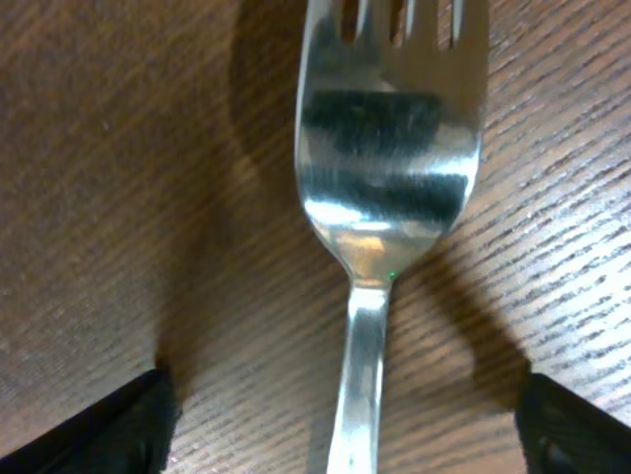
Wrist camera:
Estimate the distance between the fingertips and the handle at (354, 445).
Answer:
1.3 centimeters.
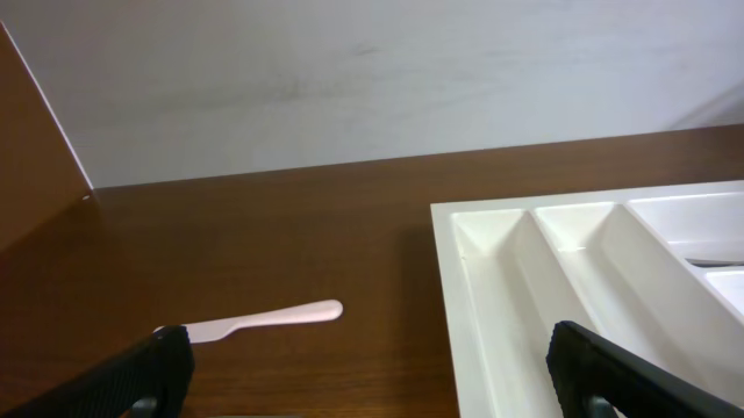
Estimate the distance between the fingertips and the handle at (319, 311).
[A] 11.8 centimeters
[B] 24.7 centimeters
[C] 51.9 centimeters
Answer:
B
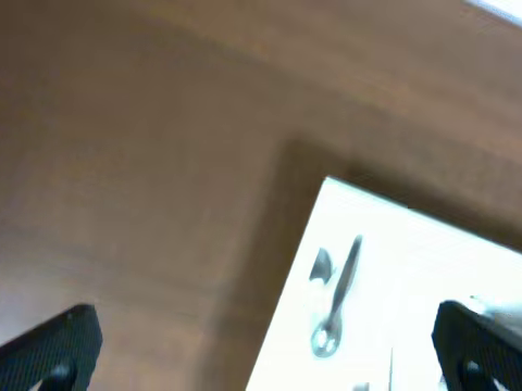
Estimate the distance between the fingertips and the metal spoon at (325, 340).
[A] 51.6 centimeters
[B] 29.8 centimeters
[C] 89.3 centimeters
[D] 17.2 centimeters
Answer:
B
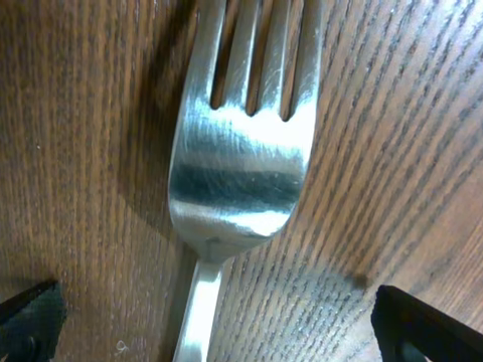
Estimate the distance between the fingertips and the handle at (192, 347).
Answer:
2.1 centimeters.
